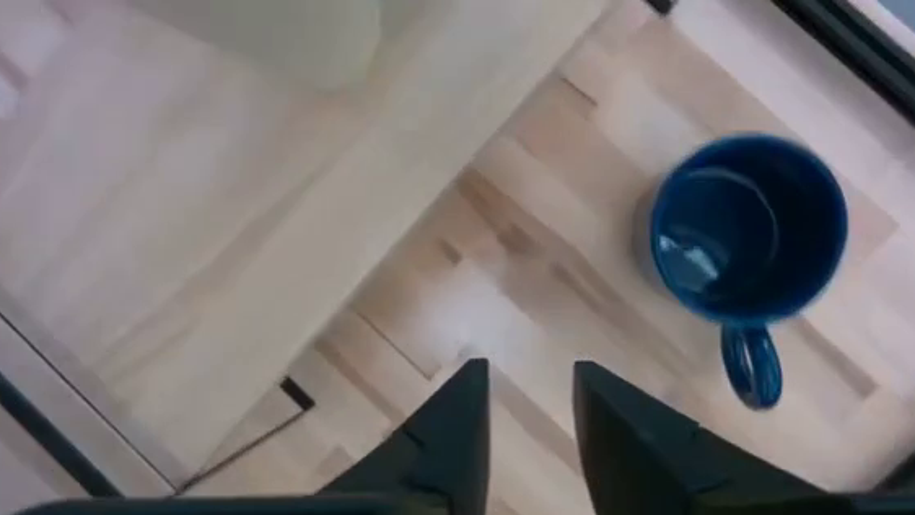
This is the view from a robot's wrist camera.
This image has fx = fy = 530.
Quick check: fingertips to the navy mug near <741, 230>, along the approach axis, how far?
Around 0.263 m.
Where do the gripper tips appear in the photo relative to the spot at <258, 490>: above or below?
Above.
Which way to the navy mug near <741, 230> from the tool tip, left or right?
Right.
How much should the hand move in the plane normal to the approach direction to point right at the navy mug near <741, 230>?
Right 0.160 m and down 0.033 m.
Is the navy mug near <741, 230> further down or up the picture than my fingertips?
Up.
